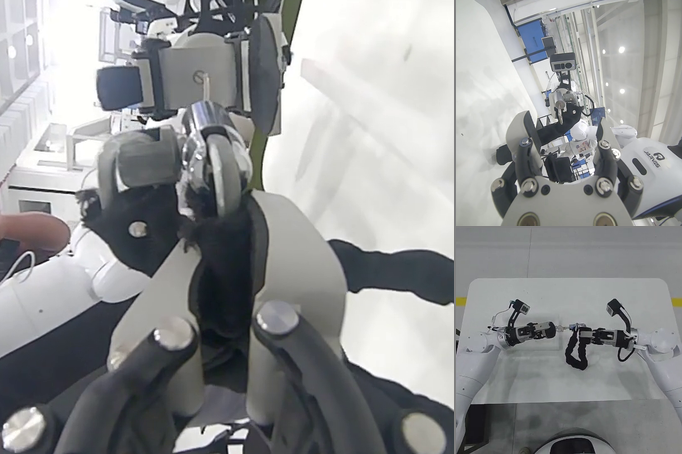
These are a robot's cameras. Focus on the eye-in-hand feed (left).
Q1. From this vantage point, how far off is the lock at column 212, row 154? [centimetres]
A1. 10.9

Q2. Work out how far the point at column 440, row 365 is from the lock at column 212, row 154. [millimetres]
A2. 249

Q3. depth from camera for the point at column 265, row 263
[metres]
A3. 0.102

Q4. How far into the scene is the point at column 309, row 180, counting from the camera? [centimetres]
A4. 49.5

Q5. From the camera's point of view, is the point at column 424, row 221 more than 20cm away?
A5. yes

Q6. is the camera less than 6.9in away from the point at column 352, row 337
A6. no

